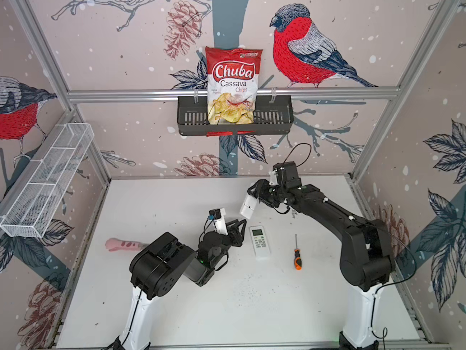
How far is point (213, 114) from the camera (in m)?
0.903
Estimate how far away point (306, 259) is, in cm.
95.2
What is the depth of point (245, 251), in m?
0.978
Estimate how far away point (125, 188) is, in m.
1.248
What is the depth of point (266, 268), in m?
0.948
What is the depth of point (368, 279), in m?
0.539
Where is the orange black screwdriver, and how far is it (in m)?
(298, 262), 0.946 m
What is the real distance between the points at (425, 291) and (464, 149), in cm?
46.9
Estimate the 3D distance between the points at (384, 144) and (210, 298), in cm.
94.4
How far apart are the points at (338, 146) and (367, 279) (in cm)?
77.5
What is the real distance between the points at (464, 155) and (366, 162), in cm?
48.5
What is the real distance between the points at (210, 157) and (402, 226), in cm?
81.0
